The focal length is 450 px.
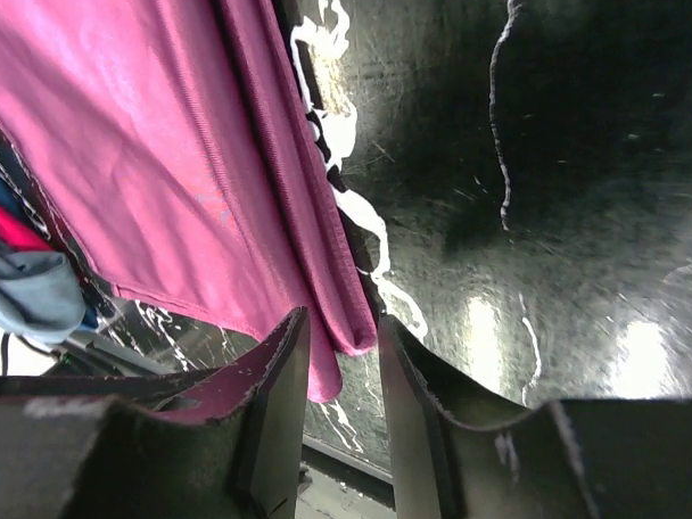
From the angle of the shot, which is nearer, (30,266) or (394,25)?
(394,25)

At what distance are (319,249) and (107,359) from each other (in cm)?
42.5

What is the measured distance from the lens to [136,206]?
240 millimetres

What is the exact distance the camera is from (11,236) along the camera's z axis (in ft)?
1.157

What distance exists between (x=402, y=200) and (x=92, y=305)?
366mm

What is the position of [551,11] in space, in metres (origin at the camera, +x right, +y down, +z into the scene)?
(0.043, -0.052, 0.093)

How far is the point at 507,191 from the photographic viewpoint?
121 millimetres

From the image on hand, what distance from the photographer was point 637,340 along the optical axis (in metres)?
0.123

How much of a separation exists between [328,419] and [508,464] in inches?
9.44

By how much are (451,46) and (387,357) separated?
3.00 inches

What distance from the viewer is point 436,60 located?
0.112m

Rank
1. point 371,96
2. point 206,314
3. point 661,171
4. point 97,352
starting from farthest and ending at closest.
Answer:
point 97,352 > point 206,314 > point 371,96 > point 661,171

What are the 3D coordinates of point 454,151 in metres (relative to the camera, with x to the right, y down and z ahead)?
(0.030, -0.030, 0.123)

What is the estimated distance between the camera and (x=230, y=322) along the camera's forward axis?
0.823ft

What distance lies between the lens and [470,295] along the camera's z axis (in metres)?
0.148

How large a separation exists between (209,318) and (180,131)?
125 millimetres

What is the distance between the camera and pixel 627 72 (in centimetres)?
9.1

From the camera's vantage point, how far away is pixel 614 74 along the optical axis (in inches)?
3.66

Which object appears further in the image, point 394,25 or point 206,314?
point 206,314

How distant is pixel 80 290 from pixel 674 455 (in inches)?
16.73

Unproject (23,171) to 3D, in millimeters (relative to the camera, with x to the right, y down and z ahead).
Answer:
(-231, -63, 315)

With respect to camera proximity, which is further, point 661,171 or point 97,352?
point 97,352

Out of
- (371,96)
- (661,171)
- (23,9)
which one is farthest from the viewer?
(23,9)
